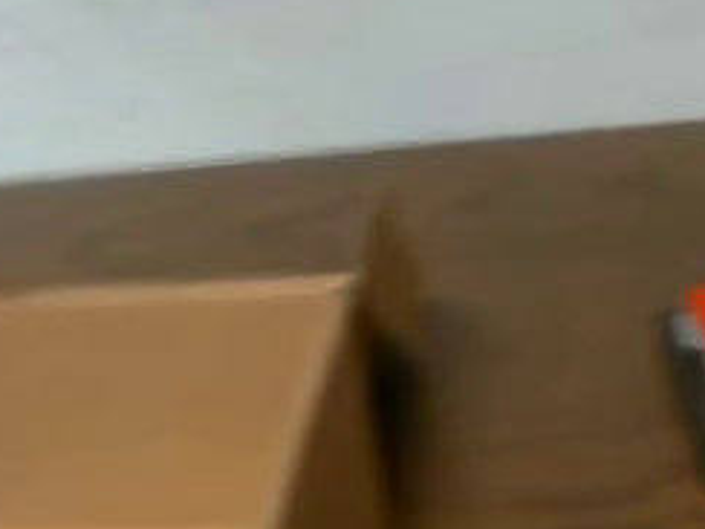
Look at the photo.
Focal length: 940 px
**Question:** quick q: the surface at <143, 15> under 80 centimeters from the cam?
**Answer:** yes

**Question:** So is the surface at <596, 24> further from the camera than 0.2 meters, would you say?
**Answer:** yes

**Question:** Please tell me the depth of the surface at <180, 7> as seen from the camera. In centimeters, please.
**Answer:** 58.5 centimeters

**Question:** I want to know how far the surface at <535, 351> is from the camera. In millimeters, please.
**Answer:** 413 millimeters

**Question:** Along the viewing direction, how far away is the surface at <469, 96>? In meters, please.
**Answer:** 0.600 meters

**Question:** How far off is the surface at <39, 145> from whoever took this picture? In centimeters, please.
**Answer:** 63.9 centimeters

